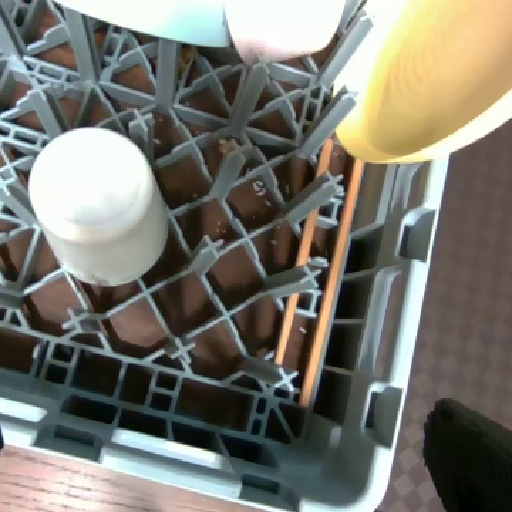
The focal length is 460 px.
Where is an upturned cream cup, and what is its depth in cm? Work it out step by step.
Pixel: (97, 204)
Edge pixels: (43, 229), (157, 183)
Apparent span = √((157 − 43)² + (229 − 183)²) = 123 px
Real span ≈ 5.6 cm
Depth = focal length × real span / apparent span = 460 × 5.6 / 123 = 20.9 cm
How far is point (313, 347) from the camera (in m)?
0.306
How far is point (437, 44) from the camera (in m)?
0.281
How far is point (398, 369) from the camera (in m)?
0.230
